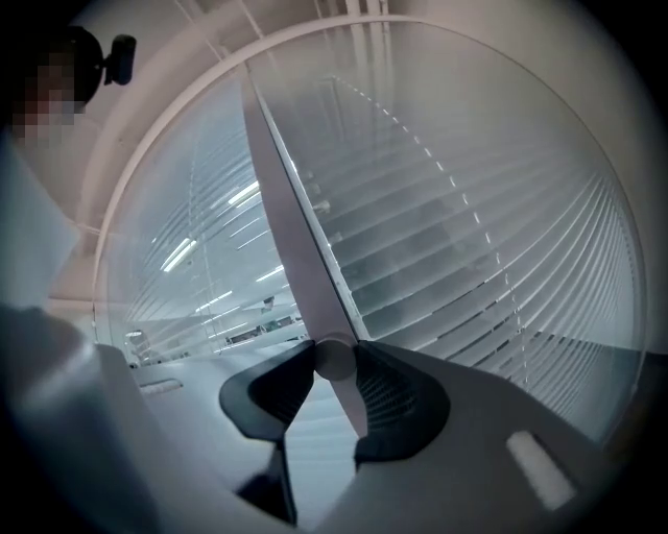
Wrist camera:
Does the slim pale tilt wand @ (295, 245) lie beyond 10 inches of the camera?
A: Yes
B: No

B

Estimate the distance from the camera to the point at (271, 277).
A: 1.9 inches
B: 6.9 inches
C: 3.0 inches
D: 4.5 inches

B

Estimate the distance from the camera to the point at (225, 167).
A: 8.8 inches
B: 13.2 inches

A

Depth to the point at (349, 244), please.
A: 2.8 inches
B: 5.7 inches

B

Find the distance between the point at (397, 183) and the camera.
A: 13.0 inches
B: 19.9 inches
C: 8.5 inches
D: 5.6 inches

D

